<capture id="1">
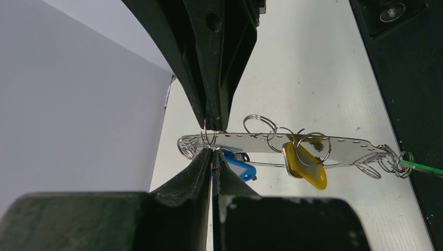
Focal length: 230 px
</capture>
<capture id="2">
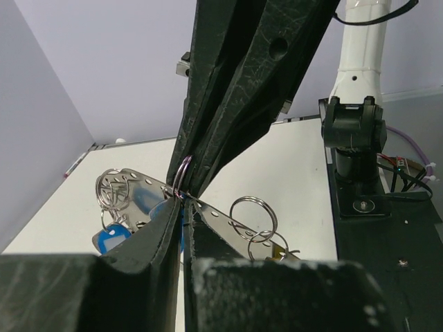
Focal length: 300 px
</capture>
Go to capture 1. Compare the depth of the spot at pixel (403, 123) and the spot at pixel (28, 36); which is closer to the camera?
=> The spot at pixel (403, 123) and the spot at pixel (28, 36) differ in depth, and the closer of them is the spot at pixel (403, 123).
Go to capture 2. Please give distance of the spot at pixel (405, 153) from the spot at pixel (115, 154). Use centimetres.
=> The actual distance between the spot at pixel (405, 153) and the spot at pixel (115, 154) is close to 72.3 cm.
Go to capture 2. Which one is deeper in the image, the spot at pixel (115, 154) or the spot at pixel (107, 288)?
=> Comparing how far the spot at pixel (107, 288) and the spot at pixel (115, 154) are from the camera, the farther is the spot at pixel (115, 154).
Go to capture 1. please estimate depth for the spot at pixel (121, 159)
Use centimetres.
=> The spot at pixel (121, 159) has a depth from the camera of 78.1 cm.
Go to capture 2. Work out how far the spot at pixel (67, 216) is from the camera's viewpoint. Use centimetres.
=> From the lens, the spot at pixel (67, 216) is about 68.3 cm away.
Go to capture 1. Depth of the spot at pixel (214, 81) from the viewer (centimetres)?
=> The spot at pixel (214, 81) has a depth from the camera of 13.9 cm.
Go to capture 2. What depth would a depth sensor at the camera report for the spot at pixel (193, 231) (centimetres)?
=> Relative to the camera, the spot at pixel (193, 231) sits at a depth of 9.8 cm.
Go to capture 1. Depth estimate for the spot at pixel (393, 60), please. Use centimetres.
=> The range from the camera to the spot at pixel (393, 60) is 31.1 cm.
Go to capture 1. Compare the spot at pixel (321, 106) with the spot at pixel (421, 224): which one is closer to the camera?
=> Of the spot at pixel (421, 224) and the spot at pixel (321, 106), the one nearer the lens is the spot at pixel (421, 224).
